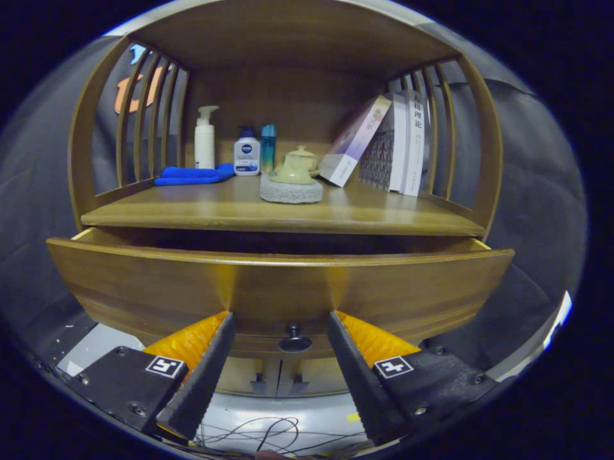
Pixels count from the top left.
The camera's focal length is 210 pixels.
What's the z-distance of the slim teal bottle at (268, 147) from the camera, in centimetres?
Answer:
approx. 41.8 cm
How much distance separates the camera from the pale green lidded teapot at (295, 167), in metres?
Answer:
approx. 0.217 m
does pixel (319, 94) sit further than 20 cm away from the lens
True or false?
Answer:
true
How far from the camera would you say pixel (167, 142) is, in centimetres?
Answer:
approx. 31.9 cm
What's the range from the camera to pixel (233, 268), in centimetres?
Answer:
approx. 11.8 cm
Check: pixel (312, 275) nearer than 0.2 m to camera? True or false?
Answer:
true
